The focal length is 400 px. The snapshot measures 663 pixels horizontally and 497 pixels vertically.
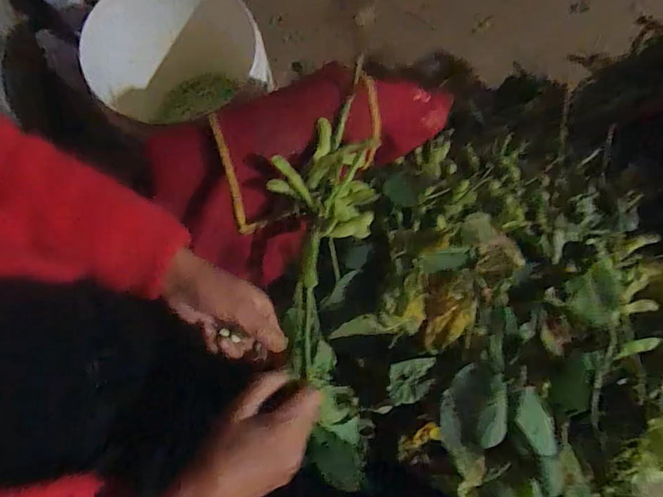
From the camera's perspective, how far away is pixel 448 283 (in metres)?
0.43

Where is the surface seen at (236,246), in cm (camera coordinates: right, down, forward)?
(-10.2, -0.2, 43.0)

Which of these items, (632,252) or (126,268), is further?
(632,252)

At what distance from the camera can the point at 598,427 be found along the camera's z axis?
41.3cm

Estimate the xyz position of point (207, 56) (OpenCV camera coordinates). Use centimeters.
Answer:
(-24.4, -37.7, 80.3)

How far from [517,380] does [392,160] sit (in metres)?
0.28

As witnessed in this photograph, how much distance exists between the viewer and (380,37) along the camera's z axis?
1.05 m

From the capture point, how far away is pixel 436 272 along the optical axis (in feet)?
1.41

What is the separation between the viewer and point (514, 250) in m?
0.42

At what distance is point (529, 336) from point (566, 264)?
83 millimetres

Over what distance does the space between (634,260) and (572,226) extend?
8.2 centimetres

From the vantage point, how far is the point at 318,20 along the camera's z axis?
39.98 inches

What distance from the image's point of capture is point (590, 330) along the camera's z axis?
0.42 metres

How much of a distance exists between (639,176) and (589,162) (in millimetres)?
54

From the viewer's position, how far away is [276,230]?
0.45m

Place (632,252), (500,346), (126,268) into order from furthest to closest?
(632,252) > (500,346) > (126,268)

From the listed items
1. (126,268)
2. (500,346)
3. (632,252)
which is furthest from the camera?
(632,252)

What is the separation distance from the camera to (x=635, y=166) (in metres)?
0.47

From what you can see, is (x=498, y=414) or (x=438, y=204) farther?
(x=438, y=204)

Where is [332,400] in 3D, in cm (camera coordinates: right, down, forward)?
(0.0, 15.3, 40.0)

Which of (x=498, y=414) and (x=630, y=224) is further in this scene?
(x=630, y=224)

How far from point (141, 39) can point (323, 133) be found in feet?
1.60

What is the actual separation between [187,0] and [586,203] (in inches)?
26.14
